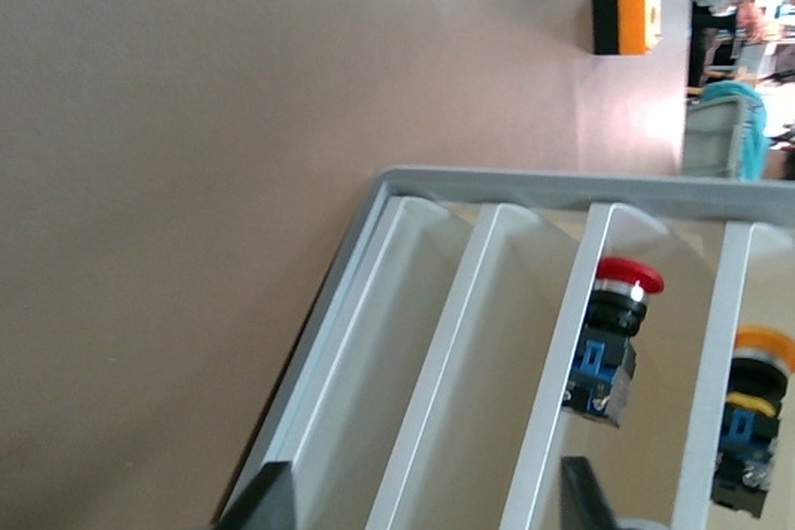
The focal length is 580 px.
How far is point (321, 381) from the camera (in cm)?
32.0
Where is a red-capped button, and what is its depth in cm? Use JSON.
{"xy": [618, 332], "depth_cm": 27.4}
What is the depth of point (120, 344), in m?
0.241
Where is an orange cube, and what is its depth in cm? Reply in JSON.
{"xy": [628, 17], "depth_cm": 67.4}
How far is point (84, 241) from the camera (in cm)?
22.2
